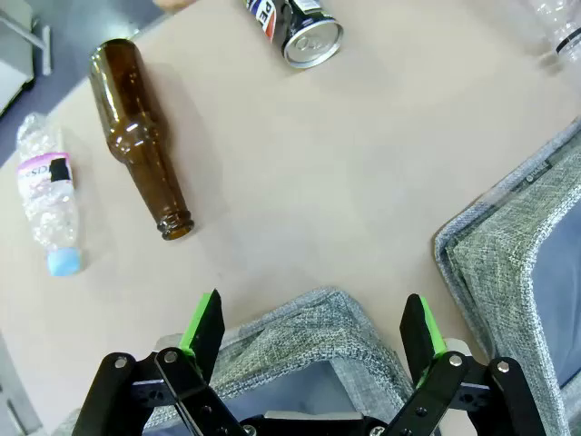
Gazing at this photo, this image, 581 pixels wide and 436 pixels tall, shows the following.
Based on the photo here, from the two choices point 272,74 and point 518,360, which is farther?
point 272,74

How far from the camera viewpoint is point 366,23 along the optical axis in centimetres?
25.1

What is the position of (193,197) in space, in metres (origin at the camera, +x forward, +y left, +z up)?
(0.258, 0.078, 0.021)

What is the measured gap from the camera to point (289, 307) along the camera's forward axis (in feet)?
0.778

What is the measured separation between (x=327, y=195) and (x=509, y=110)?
0.582 feet

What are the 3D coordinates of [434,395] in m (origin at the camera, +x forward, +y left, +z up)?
(0.079, -0.041, -0.049)

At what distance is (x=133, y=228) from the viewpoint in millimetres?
265

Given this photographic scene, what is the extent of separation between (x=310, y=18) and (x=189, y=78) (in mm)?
125

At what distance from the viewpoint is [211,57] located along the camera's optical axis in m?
0.270

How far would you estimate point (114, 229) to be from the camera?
0.880 ft

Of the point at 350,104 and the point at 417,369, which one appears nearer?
the point at 417,369

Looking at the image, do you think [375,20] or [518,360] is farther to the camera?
[375,20]

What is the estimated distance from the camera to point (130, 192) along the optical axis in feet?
0.882

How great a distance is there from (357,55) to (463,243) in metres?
0.175

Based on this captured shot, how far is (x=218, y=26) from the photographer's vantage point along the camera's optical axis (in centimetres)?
27.3

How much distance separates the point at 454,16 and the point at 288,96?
0.181 meters

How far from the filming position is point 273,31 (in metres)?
0.234
